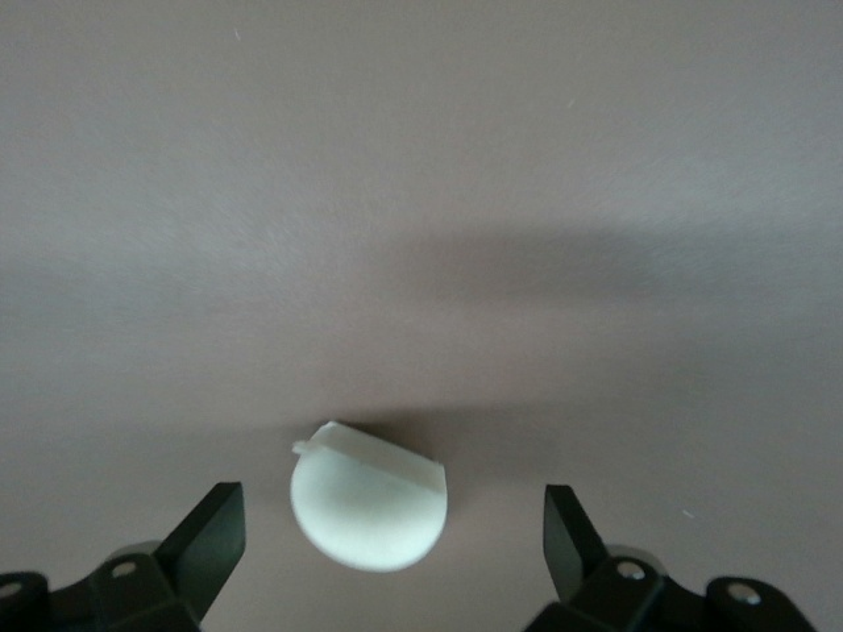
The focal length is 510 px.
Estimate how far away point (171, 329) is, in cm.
21.7
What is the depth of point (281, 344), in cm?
21.9
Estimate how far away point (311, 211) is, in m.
0.21
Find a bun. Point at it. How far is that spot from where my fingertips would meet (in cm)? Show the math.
Where the fingertips would meet: pixel (393, 514), depth ≈ 16.4 cm
Bun: pixel (370, 515), depth ≈ 20.4 cm
Forward = object depth - fingertip depth = 20.4 - 16.4 = 4.0 cm
Right of the fingertips ≈ -1.2 cm
Down from the fingertips ≈ 1.5 cm
Total distance = √(forward² + right² + down²) = √(4.0² + (-1.2)² + 1.5²) = 4.4 cm
